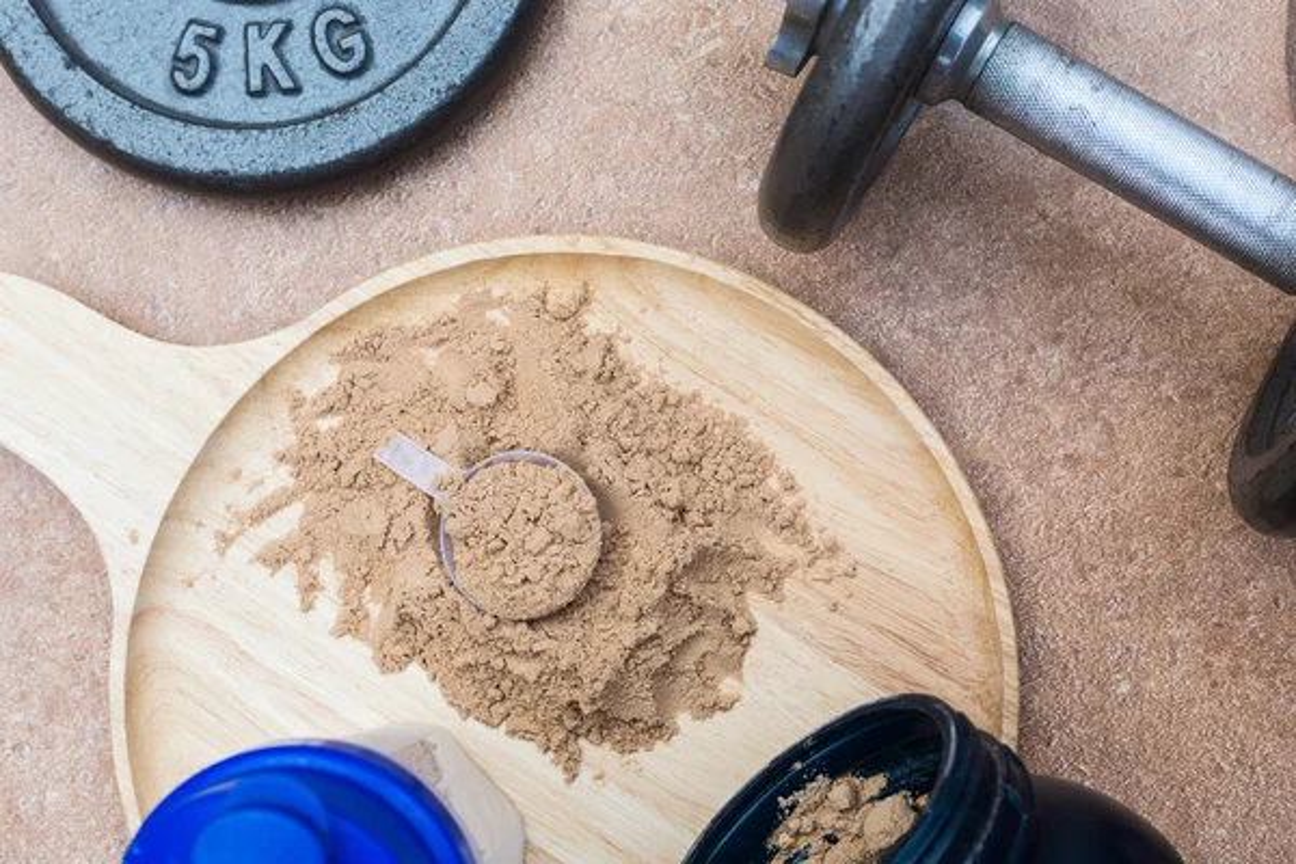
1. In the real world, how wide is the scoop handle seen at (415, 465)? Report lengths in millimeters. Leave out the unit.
11
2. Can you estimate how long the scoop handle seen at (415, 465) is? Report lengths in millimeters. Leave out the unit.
24
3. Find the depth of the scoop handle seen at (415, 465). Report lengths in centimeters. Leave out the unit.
56.3
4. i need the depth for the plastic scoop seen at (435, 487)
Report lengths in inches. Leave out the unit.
22.1
